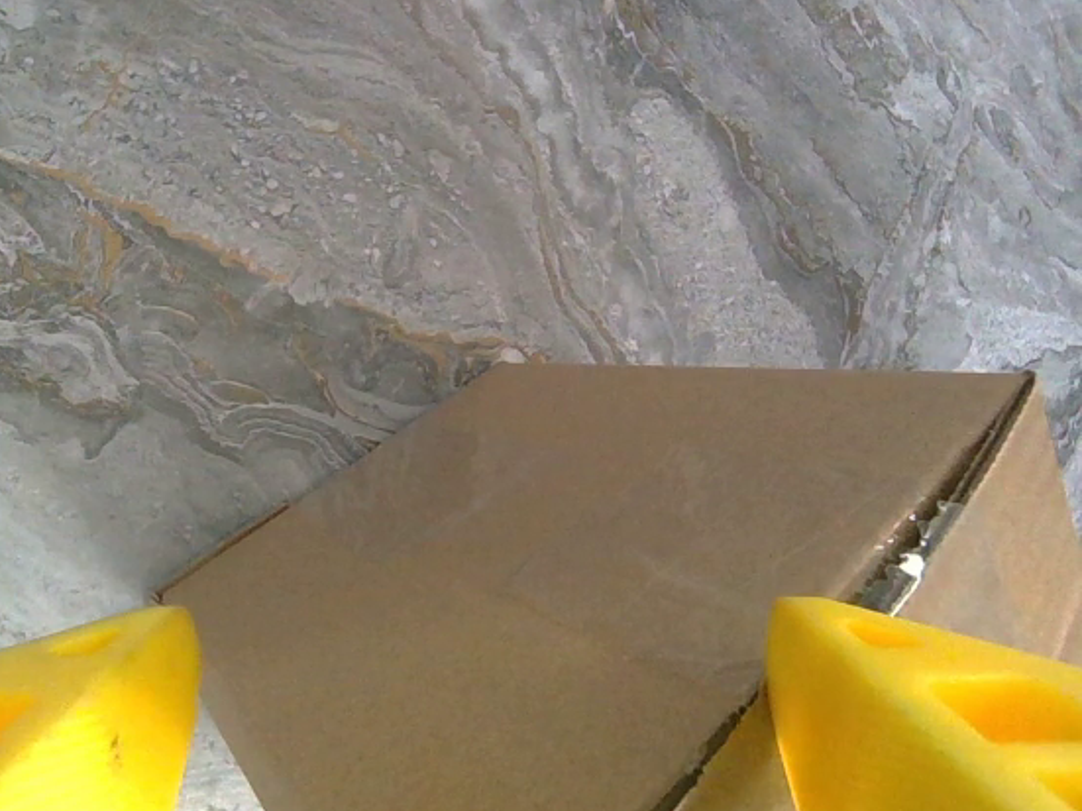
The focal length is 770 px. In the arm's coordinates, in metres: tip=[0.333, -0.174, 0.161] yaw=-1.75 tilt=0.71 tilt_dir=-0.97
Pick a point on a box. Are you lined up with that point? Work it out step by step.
Box: at (503, 623)
Going straight down, the gripper lands at: (208, 491)
Offset right in the picture ≈ 0.021 m
Offset up in the picture ≈ -0.007 m
Picture right, in the arm's axes = (cos(yaw), sin(yaw)) = (cos(-1.75), sin(-1.75)) = (-0.178, -0.984)
Picture up, in the arm's axes = (-sin(yaw), cos(yaw)) = (0.984, -0.178)
Move = offset right × picture right + offset up × picture up = 0.021 × (-0.178, -0.984) + (-0.007) × (0.984, -0.178) = (-0.011, -0.019) m
Target = tip + move = (0.333, -0.174) + (-0.011, -0.019) = (0.322, -0.193) m
Distance to move = √((-0.011)² + (-0.019)²) = 0.022 m
Lined up (within 0.02 m)? 0.022 ≥ 0.02, so no
